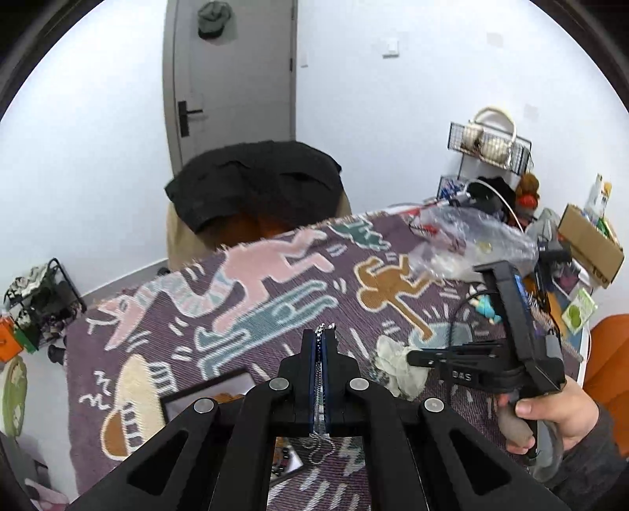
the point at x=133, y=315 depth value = 320 millimetres
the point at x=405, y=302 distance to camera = 374 millimetres
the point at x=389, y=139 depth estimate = 968 millimetres
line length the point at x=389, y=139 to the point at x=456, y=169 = 363 millimetres
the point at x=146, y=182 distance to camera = 1161 millimetres
